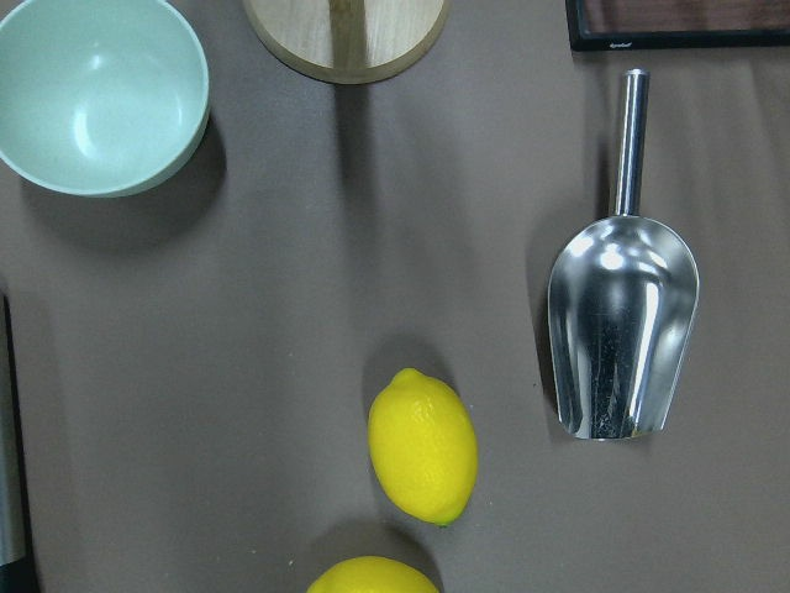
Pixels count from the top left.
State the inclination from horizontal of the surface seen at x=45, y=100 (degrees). 49 deg
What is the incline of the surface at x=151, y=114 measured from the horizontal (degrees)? 6 deg
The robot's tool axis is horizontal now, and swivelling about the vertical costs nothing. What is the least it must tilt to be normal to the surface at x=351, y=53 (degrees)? 86 deg
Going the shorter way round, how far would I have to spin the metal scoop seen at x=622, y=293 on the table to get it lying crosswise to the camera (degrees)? 88 deg
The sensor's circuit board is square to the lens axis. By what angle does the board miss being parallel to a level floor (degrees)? 8 deg
